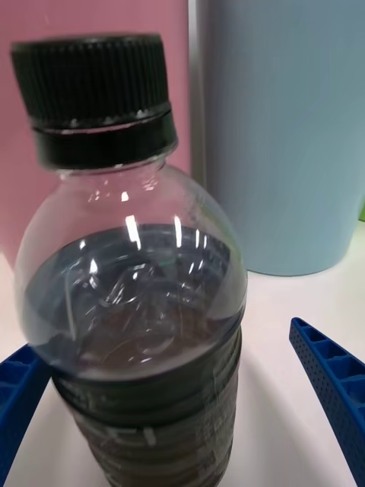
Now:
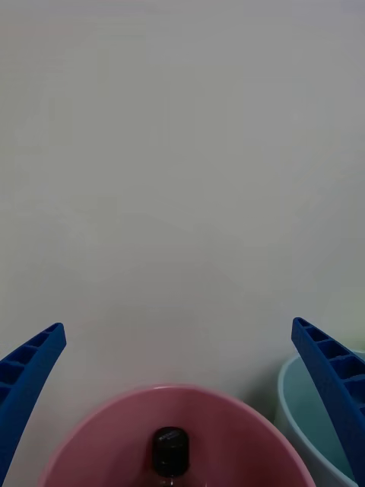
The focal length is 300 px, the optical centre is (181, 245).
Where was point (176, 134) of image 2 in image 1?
out of view
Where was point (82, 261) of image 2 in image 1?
out of view
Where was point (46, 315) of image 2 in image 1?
out of view
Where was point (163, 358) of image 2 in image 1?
out of view
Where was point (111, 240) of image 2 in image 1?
out of view
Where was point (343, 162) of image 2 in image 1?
out of view
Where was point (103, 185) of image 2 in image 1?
out of view
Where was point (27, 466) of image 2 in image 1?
out of view
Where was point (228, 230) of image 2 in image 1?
out of view
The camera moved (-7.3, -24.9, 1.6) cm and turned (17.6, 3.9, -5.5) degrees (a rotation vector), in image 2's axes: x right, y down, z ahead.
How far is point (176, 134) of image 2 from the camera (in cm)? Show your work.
Match in image 1: out of view, so can't triangulate
Depth by eye ≈ 20.3 cm
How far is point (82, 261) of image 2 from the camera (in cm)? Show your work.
Match in image 1: out of view, so can't triangulate
Depth by eye ≈ 20.6 cm
